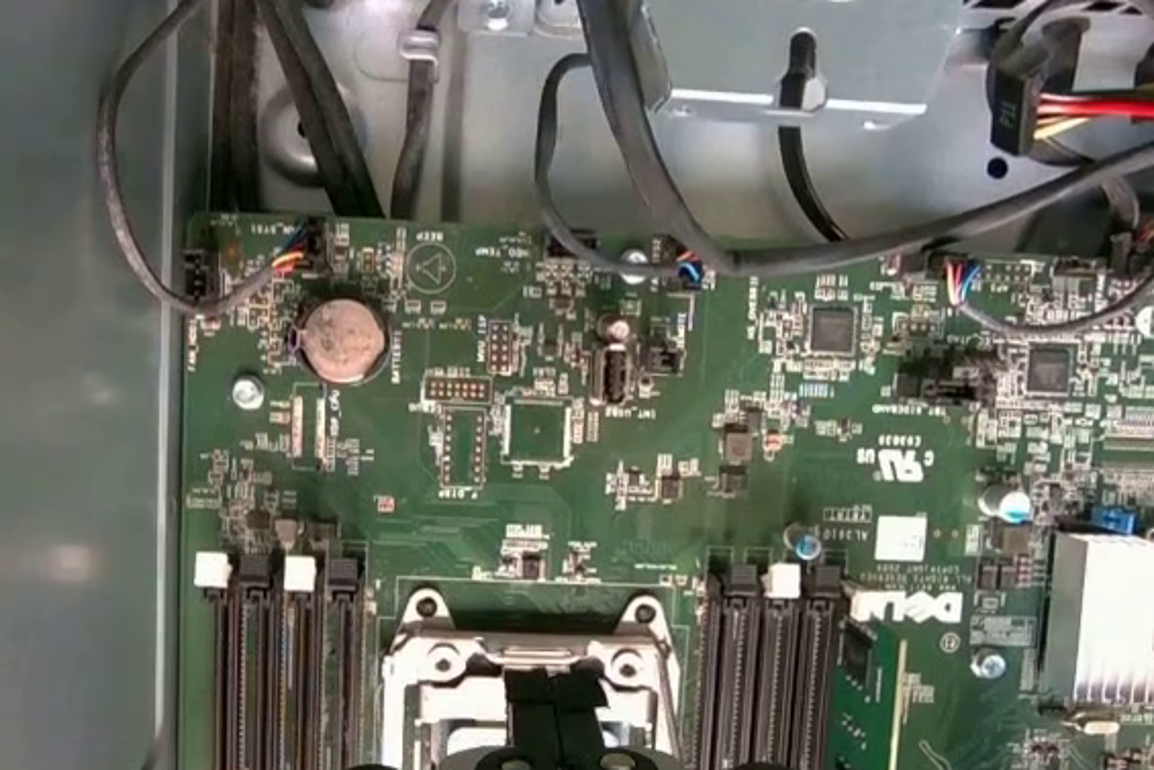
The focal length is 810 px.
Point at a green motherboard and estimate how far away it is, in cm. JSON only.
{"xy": [511, 431], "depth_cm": 20.4}
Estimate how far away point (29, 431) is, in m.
0.138
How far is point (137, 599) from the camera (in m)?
0.186
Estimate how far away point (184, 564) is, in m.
0.202
